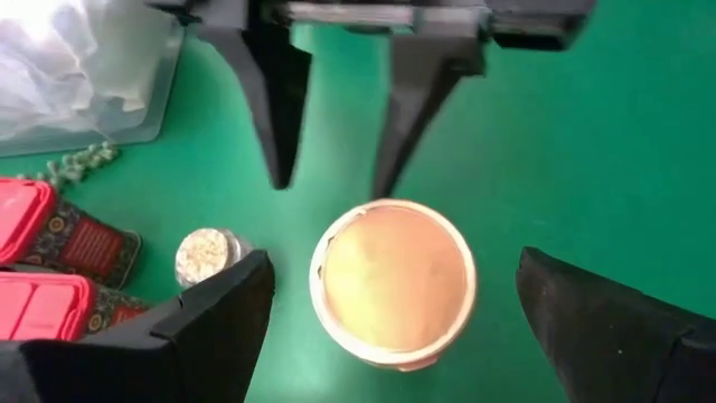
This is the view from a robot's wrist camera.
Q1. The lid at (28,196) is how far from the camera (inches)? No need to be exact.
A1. 8 inches

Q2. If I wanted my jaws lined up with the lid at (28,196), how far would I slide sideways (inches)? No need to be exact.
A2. left: 8 inches

